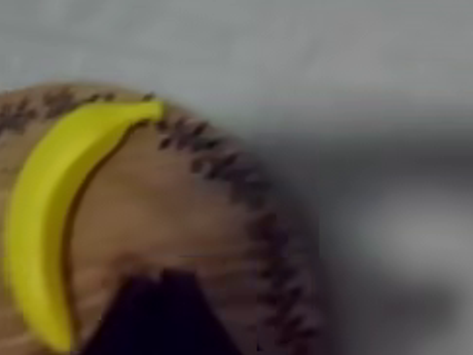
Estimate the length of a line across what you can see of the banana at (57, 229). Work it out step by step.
Real span: about 12.4 cm
Edge pixels: (23, 315), (107, 103)
Span in pixels = sqrt((107 - 23)^2 + (315 - 103)^2) = 228 px
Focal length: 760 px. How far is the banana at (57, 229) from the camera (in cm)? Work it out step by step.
Distance from the camera = focal length * real span / span in pixels = 760 * 12.4 / 228 = 41.3 cm
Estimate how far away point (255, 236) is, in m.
0.39
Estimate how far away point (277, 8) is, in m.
0.43
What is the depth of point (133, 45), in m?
0.45
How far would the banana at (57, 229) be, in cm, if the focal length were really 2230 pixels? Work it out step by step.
Distance from the camera = focal length * real span / span in pixels = 2230 * 12.4 / 228 = 121.3 cm
